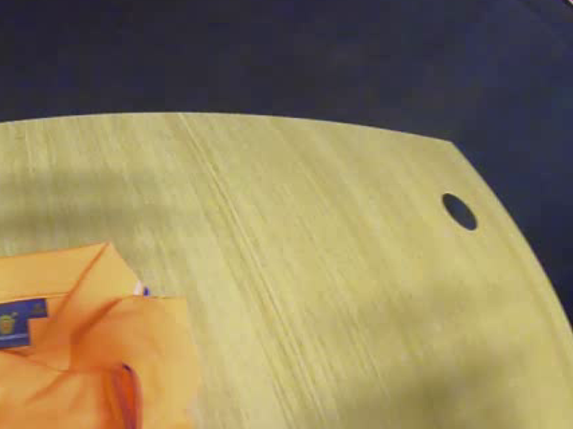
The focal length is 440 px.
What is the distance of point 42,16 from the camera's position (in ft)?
0.808

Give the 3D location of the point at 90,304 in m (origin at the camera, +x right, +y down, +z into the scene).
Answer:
(-0.112, 0.058, 0.223)

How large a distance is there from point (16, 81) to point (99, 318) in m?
0.234

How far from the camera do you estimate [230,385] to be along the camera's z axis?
0.240m

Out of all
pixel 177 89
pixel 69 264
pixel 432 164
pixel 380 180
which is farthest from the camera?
pixel 432 164

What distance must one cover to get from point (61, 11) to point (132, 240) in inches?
8.00

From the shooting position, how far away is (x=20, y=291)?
214 mm

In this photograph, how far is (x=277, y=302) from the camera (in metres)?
0.299

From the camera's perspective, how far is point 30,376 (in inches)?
6.97

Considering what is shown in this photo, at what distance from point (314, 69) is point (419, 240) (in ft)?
0.699

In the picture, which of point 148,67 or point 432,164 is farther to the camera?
point 432,164

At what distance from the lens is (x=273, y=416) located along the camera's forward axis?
23.8 cm

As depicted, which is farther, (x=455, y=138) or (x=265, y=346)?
(x=455, y=138)

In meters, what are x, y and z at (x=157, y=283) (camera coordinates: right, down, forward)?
(-0.084, 0.051, 0.268)

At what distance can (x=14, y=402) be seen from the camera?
0.164 metres

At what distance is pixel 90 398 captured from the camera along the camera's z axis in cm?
18.2

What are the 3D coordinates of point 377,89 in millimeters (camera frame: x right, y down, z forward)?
(116, -167, 480)

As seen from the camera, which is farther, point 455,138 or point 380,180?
point 455,138

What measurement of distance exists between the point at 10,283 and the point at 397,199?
38.4 centimetres

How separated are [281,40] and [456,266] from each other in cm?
29.3

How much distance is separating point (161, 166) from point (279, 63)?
0.543 ft

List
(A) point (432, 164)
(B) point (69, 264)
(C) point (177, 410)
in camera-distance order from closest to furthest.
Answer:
(C) point (177, 410) < (B) point (69, 264) < (A) point (432, 164)

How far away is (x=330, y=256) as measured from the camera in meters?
0.354
